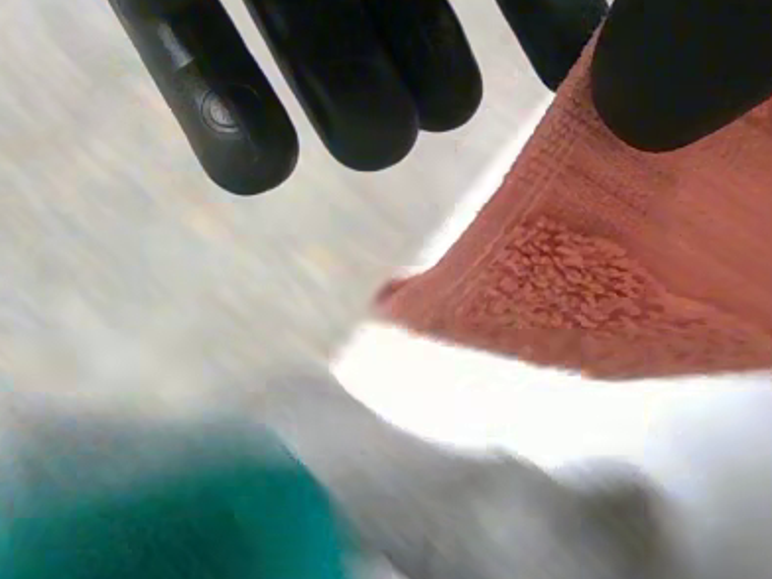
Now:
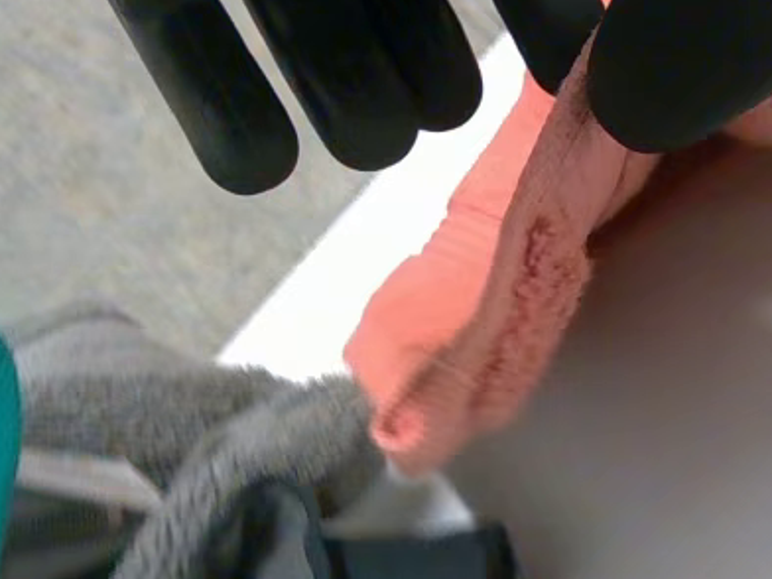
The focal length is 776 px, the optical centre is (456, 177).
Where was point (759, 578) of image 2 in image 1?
out of view
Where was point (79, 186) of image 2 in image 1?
[200, 197]
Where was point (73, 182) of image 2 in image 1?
[194, 193]
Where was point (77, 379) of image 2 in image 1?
[330, 480]
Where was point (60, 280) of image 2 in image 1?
[185, 293]
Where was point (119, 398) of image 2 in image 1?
[374, 500]
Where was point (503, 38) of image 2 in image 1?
hidden
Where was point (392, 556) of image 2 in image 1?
out of view
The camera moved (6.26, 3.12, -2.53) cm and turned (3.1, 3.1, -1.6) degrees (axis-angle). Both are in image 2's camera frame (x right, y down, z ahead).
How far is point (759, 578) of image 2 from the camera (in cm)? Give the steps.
Same point in image 1: out of view, so can't triangulate
Estimated depth ≈ 16.4 cm
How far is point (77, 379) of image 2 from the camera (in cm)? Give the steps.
Same point in image 1: (330, 480)
Lens distortion: small
With the camera's turn undone = (330, 480) rotated by (-3.1, -3.1, 1.6) degrees = (274, 529)
Disparity in x = 274 - 77 = 197 px
Pixels from centre = 274 - 456 = -182 px
Depth = (focal length * move right - pixels from centre * move ahead) / disparity = (776 * 6.26 - (-182) * (-2.53)) / 197 = (4857.76 - 460.46) / 197 = 4397.3 / 197 = 22.3 cm
